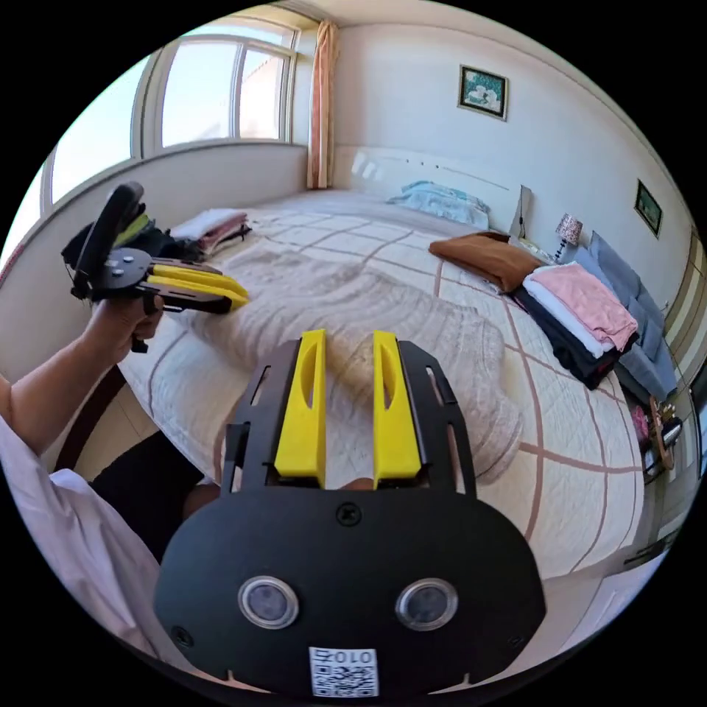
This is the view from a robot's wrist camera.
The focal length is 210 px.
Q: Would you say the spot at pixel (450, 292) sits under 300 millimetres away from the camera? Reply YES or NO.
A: NO
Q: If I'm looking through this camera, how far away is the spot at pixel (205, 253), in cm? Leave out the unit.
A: 51
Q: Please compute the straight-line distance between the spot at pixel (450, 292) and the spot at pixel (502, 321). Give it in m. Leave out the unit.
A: 0.14
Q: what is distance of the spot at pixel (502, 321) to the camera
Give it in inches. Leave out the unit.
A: 15
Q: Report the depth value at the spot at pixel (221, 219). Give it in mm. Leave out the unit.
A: 521
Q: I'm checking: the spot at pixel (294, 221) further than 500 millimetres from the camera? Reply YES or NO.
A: YES
